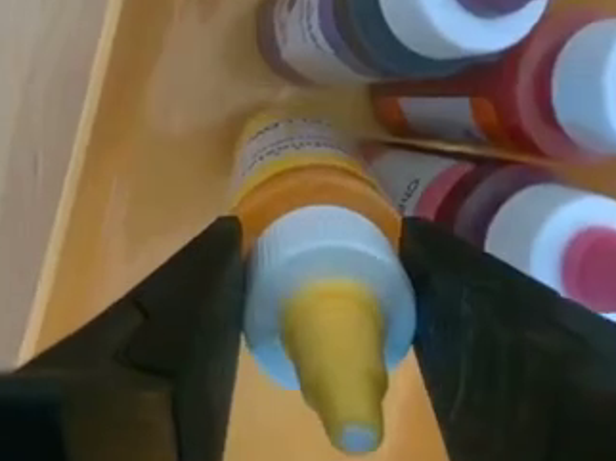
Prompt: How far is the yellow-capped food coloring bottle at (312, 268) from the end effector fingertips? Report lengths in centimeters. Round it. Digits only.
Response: 2

